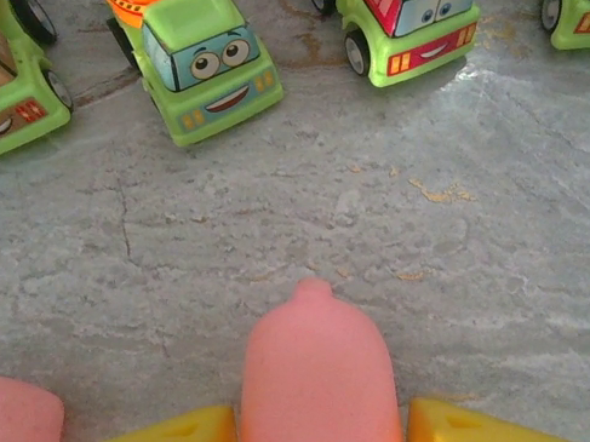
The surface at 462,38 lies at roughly 4.5 inches from the camera.
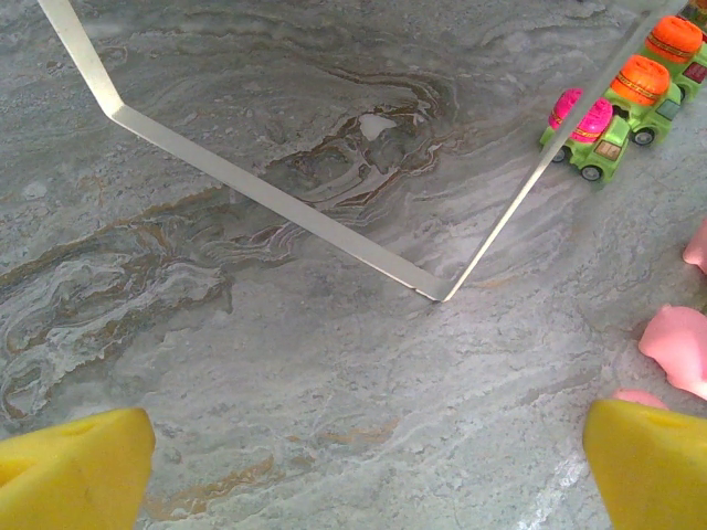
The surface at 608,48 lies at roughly 12.2 inches from the camera.
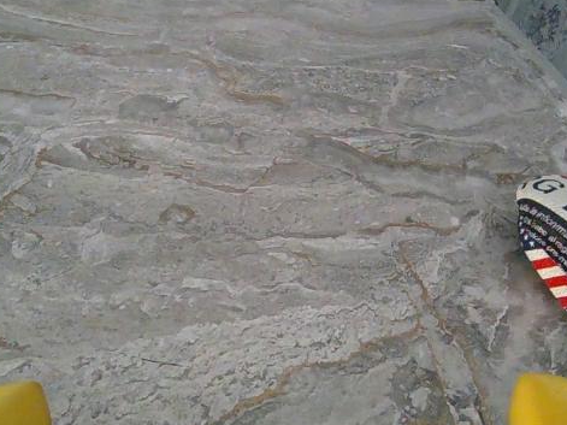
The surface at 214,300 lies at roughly 7.0 inches from the camera.
